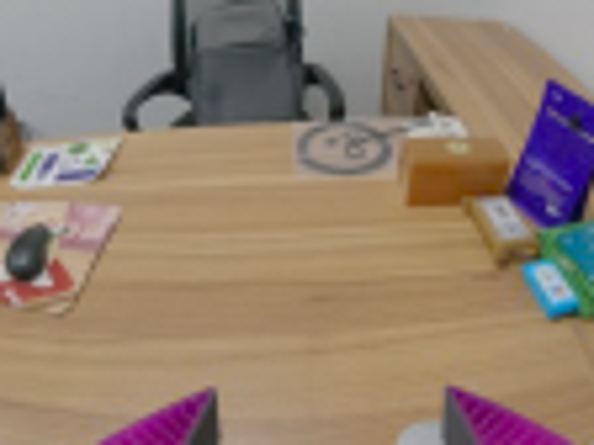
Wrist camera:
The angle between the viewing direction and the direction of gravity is 49°.
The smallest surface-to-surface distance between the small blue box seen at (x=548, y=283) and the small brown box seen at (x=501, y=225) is 2.1 centimeters.
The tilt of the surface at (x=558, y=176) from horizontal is 78°.
